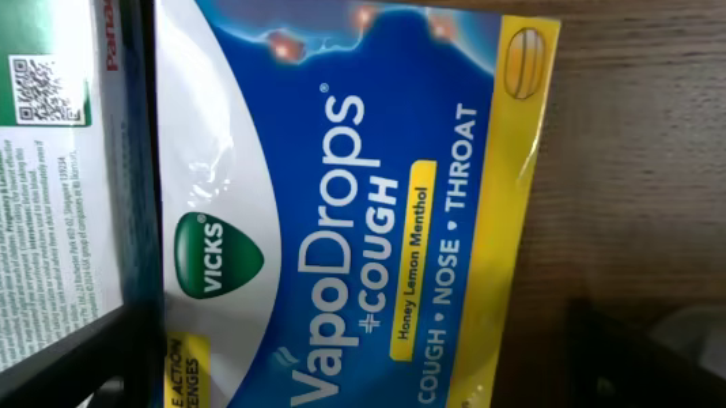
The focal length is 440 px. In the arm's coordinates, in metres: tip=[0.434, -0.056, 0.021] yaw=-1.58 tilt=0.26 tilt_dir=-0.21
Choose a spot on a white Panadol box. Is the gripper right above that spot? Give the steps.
White Panadol box: pixel (44, 235)
Where the gripper would land: (357, 310)
Offset right in the picture ≈ -0.067 m
Offset up in the picture ≈ 0.017 m
Picture right, in the arm's axes = (cos(yaw), sin(yaw)) = (cos(-1.58), sin(-1.58)) = (-0.009, -1.000)
Picture up, in the arm's axes = (-sin(yaw), cos(yaw)) = (1.000, -0.009)
Move = offset right * picture right + offset up * picture up = -0.067 * (-0.009, -1.000) + 0.017 * (1.000, -0.009) = (0.018, 0.067) m
Target = tip + move = (0.434, -0.056) + (0.018, 0.067) = (0.452, 0.011) m
Length of the move = sqrt(0.018^2 + 0.067^2) = 0.069 m
Lined up (within 0.02 m)? 0.069 >= 0.02, so no
